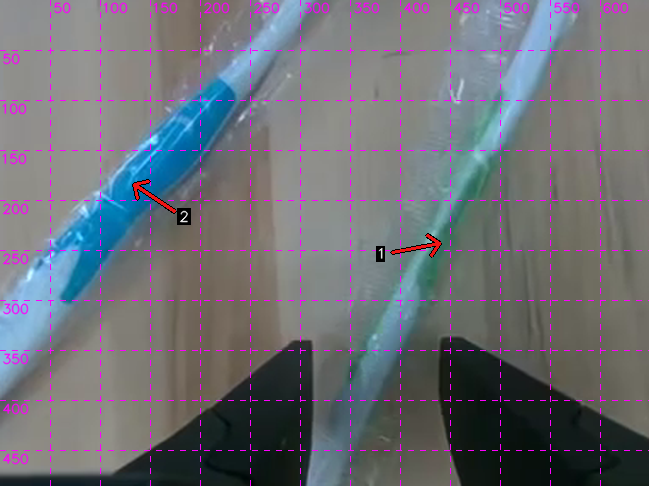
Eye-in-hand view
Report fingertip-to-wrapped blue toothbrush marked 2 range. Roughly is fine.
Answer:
7cm
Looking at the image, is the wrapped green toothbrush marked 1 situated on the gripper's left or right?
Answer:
right
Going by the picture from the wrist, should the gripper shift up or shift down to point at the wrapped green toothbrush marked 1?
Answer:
up
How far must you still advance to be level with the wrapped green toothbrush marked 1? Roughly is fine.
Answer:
1cm
